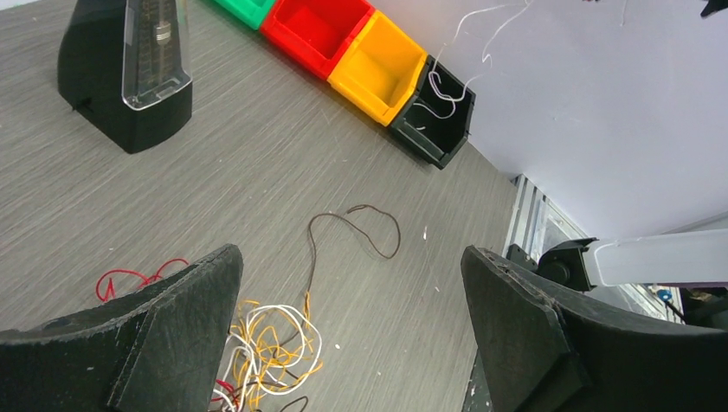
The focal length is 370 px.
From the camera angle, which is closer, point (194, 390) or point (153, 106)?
point (194, 390)

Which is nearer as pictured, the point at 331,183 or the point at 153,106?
the point at 153,106

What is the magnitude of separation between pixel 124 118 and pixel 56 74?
0.361 ft

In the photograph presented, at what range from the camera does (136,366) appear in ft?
0.249

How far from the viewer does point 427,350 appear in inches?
19.44

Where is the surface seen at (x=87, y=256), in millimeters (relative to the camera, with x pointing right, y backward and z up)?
(-254, -341, -47)

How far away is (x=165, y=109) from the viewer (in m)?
0.393

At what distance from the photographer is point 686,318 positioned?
969 millimetres

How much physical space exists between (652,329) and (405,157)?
592mm

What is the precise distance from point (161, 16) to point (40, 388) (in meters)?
0.350

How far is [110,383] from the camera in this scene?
0.068 metres

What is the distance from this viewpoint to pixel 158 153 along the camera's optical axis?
0.420 metres

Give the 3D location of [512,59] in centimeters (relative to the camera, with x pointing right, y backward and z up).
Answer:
(27.6, -69.4, 27.4)

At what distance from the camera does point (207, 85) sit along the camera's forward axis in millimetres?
495

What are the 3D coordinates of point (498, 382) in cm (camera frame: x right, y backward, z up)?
(4.1, -11.3, -5.4)

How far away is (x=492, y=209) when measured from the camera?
71.5 centimetres

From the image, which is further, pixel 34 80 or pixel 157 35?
pixel 34 80

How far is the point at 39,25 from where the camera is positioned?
41.2cm

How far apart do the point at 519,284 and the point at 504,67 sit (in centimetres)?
71.0

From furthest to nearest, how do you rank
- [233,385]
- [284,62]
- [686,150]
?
1. [686,150]
2. [284,62]
3. [233,385]

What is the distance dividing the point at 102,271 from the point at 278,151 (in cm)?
24.7

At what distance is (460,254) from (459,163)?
198 millimetres

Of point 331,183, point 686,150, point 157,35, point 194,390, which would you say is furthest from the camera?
point 686,150
